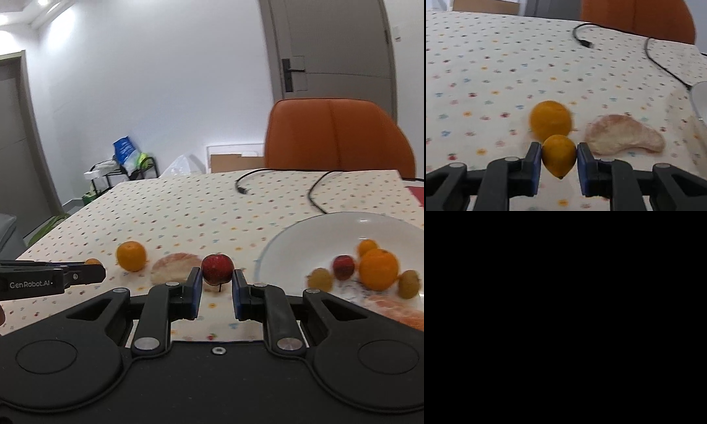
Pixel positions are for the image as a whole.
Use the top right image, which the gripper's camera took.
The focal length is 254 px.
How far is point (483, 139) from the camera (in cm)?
21.6
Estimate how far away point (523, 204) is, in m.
0.171
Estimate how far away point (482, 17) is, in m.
0.459
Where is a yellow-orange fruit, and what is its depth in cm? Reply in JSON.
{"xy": [559, 155], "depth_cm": 13.3}
